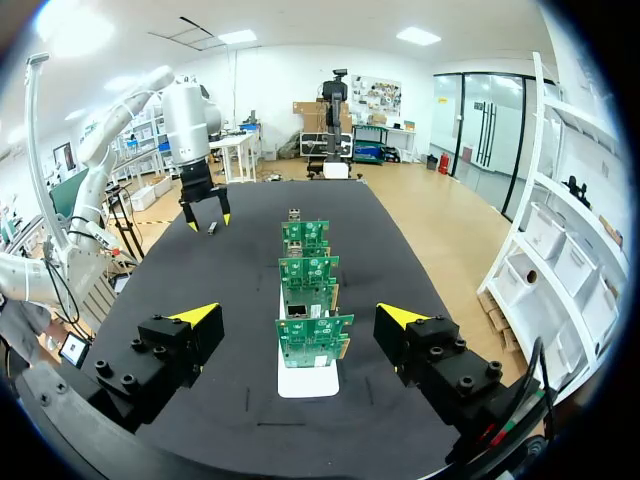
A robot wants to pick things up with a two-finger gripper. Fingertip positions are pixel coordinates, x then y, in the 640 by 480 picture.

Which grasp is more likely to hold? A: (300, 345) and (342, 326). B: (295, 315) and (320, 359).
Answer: B

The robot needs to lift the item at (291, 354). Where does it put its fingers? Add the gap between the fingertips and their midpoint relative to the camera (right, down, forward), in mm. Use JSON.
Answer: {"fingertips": [[269, 338], [357, 331]], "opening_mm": 81, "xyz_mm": [6, 93, 176]}

